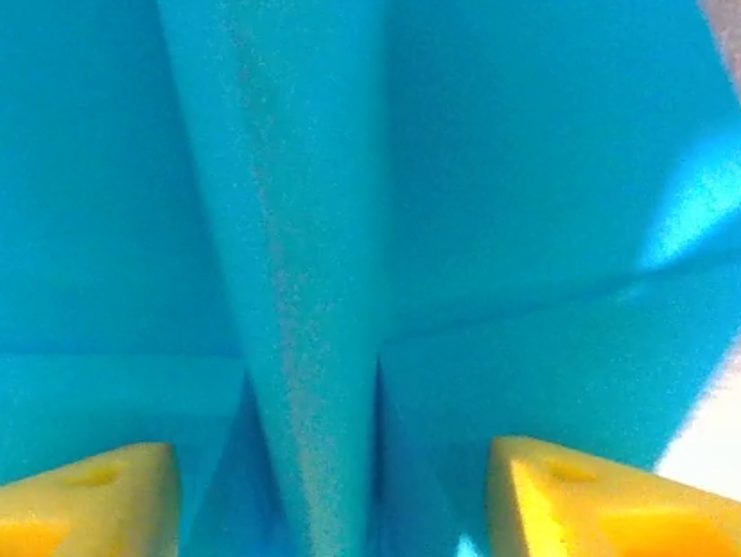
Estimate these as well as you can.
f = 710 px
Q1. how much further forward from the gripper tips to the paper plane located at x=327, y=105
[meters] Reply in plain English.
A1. In the gripper's forward direction, the gap from the tips to the paper plane located at x=327, y=105 measures 0.022 meters.

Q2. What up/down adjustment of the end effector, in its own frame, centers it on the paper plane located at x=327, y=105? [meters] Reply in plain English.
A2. The TCP, moving up or down in gripper coordinates to center on the paper plane located at x=327, y=105, needs to go 0.044 meters up.

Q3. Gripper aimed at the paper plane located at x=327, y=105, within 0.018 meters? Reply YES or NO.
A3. NO.

